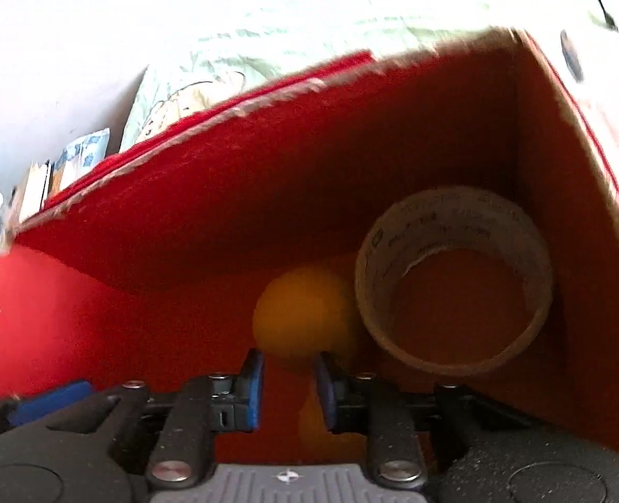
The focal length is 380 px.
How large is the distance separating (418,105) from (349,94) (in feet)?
0.08

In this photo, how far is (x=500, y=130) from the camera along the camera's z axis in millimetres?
125

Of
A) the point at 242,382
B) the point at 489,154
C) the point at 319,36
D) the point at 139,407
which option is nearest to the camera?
the point at 139,407

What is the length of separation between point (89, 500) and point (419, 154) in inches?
5.60

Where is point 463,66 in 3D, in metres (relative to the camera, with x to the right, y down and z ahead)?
(0.047, -0.056, 0.101)

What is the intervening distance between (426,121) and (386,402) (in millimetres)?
91

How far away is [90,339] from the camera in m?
0.21

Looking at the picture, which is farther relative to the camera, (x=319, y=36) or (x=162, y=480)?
(x=319, y=36)

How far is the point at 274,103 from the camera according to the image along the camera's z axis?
0.11 meters

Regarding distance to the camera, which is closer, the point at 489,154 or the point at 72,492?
the point at 72,492

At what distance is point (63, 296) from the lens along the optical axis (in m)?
0.20

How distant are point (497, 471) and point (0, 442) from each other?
0.300 ft

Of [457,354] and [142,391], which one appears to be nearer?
[142,391]

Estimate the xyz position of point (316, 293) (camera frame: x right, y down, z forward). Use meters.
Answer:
(0.003, 0.016, 0.149)

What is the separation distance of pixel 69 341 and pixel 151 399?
0.16 metres

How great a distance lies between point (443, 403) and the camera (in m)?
0.08

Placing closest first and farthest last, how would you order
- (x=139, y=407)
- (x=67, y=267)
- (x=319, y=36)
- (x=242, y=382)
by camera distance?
1. (x=139, y=407)
2. (x=242, y=382)
3. (x=67, y=267)
4. (x=319, y=36)

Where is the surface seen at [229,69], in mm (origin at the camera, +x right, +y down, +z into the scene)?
(-78, -183, 349)

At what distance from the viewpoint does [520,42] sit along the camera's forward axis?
0.09m

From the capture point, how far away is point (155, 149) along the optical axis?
127 millimetres

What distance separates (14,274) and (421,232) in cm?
21.1

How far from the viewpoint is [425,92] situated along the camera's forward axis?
11.1 centimetres

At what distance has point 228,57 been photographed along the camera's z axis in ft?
1.18
